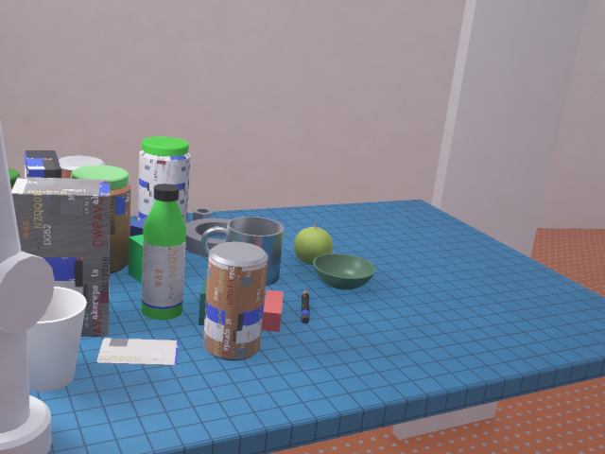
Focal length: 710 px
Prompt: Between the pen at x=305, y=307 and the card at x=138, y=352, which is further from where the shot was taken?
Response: I think the pen.

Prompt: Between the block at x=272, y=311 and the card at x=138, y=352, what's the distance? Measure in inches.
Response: Approximately 6.7 inches.

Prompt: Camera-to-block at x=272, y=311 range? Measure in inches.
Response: Its depth is about 34.5 inches.

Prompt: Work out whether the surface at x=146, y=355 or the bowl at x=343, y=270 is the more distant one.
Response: Looks like the bowl at x=343, y=270.

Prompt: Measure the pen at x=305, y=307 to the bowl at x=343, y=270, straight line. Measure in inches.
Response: 6.0 inches

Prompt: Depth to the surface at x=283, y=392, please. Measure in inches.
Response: 29.8 inches, roughly.

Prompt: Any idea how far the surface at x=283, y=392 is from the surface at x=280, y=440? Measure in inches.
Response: Best guess: 2.5 inches.

